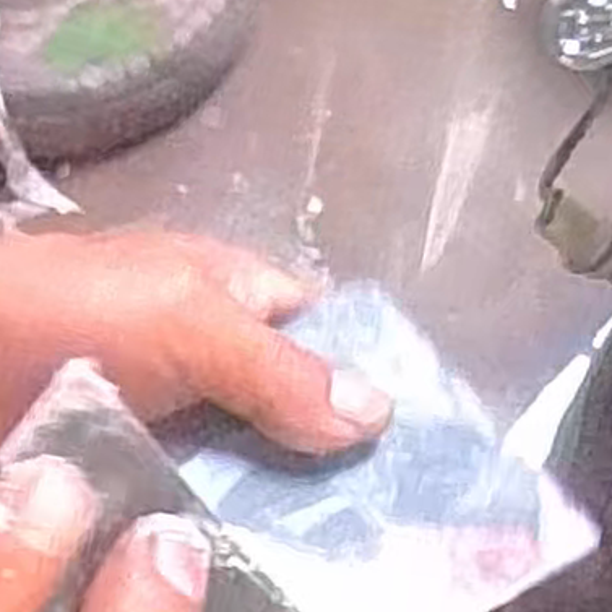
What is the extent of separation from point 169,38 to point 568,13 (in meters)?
1.26

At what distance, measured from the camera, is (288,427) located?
0.30 meters

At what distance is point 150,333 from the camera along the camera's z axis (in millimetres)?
278

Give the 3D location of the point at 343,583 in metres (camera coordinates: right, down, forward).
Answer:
(0.009, 0.065, 0.291)

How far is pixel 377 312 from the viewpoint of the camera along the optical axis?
315 millimetres

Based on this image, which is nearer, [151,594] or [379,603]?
[151,594]

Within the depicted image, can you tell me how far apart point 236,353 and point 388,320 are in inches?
1.88

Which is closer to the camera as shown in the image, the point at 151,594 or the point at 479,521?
the point at 151,594

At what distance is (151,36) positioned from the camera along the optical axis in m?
1.55

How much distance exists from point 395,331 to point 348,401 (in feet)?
0.08

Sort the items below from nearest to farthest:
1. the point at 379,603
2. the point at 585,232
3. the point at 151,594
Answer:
the point at 151,594
the point at 379,603
the point at 585,232

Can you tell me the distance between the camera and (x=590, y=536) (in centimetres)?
30.6

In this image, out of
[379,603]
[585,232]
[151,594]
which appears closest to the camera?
[151,594]

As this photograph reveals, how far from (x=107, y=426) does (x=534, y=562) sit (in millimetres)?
133

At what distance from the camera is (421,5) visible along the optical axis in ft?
6.67

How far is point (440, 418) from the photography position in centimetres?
31.4

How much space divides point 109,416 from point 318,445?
97 mm

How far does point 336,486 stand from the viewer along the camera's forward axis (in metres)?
0.30

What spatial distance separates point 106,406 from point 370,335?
11.5cm

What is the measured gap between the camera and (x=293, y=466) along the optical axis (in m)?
0.30

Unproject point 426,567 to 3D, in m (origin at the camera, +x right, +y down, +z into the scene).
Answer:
(0.029, 0.062, 0.294)

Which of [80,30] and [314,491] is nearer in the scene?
[314,491]

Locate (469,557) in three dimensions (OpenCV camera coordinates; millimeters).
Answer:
(39, 61, 298)
